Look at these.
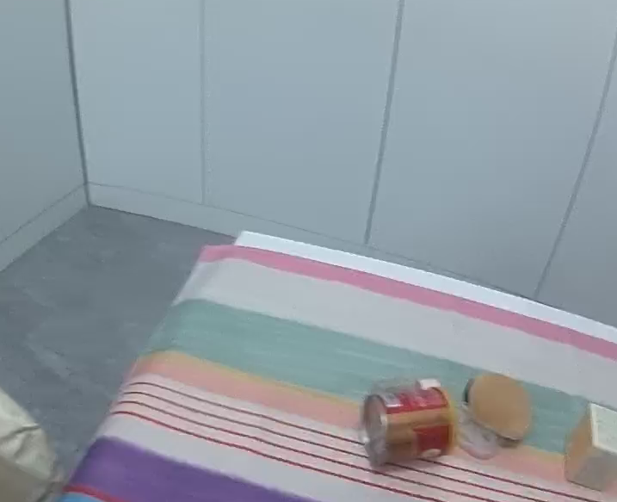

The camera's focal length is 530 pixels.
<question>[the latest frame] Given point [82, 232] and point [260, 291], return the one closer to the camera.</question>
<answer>point [260, 291]</answer>
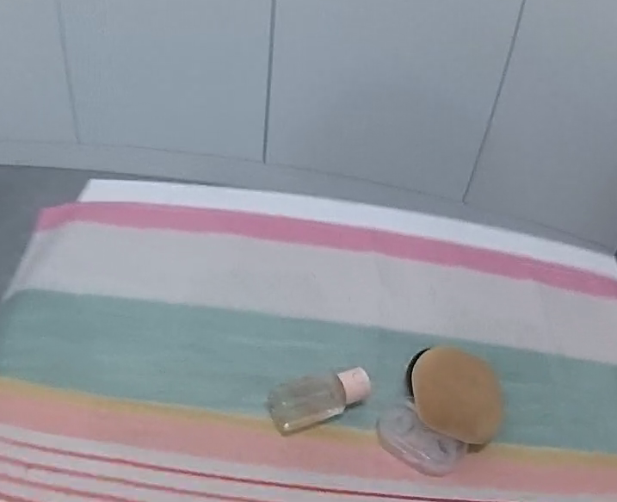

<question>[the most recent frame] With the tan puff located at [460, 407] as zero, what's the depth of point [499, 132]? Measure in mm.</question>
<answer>768 mm</answer>
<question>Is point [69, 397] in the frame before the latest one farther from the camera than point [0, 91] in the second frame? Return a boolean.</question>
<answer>false</answer>
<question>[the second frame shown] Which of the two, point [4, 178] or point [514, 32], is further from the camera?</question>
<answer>point [4, 178]</answer>
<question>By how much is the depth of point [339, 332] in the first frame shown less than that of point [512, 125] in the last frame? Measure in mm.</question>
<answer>534 mm</answer>
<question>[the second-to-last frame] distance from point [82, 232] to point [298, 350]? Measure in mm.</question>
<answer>1176 mm</answer>
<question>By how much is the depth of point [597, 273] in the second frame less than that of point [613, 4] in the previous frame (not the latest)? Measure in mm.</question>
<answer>412 mm</answer>
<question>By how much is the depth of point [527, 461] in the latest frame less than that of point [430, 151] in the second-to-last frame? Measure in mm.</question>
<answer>888 mm</answer>
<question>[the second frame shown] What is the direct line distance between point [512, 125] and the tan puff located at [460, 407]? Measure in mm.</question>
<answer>904 mm</answer>
